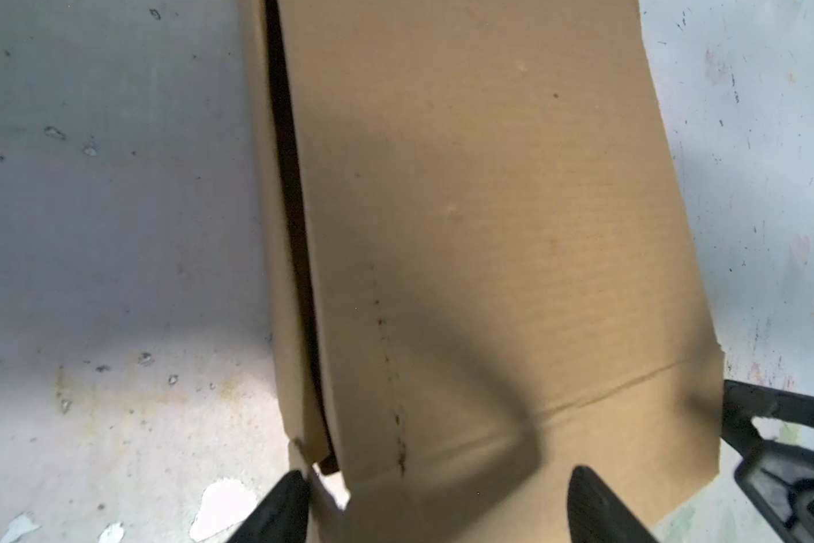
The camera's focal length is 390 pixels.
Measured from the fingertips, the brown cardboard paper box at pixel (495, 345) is 3.5 centimetres away.
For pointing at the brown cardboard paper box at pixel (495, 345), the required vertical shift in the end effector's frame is up.
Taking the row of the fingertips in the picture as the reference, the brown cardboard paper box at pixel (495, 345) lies above it.
